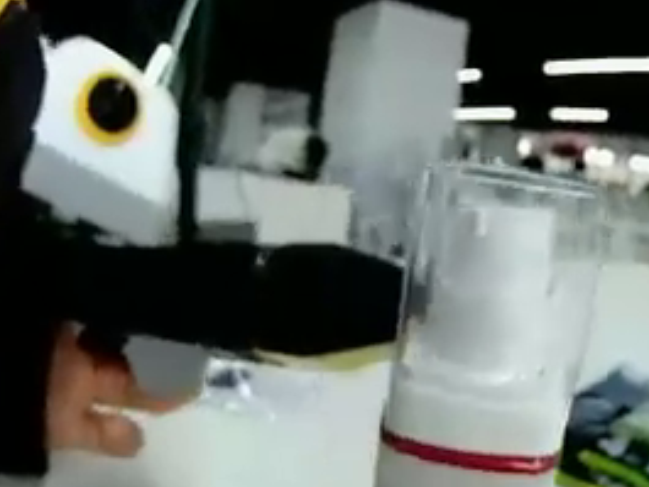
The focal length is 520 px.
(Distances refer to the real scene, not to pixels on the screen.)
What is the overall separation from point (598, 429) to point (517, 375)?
19.5cm

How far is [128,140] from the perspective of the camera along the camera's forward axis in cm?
17.7

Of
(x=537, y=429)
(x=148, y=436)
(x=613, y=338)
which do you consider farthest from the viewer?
(x=613, y=338)

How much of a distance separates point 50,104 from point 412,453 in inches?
6.02

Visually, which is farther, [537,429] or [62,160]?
[62,160]

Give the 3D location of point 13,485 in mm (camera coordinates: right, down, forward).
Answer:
(-142, 96, 179)

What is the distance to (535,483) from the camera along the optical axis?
0.08m

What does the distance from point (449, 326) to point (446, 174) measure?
2.6cm

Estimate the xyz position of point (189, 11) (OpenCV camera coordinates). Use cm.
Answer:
(-23.2, -37.3, 76.5)

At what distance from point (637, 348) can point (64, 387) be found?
0.43m

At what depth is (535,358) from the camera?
0.272 feet

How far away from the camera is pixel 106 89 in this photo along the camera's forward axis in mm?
172

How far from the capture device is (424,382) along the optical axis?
0.290 ft

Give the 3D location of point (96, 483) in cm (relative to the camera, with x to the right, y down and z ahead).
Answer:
(-10.3, 9.6, 19.1)

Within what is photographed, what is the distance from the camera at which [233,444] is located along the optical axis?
231 mm

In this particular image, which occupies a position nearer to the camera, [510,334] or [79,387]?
[510,334]

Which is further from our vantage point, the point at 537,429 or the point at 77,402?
the point at 77,402

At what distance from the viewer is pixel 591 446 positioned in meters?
0.21

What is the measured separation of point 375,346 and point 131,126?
0.414 ft

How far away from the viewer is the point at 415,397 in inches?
3.54

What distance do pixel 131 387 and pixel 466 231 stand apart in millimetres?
129

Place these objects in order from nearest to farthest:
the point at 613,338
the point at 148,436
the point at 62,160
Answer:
the point at 62,160, the point at 148,436, the point at 613,338

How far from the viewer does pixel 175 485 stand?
0.20 meters
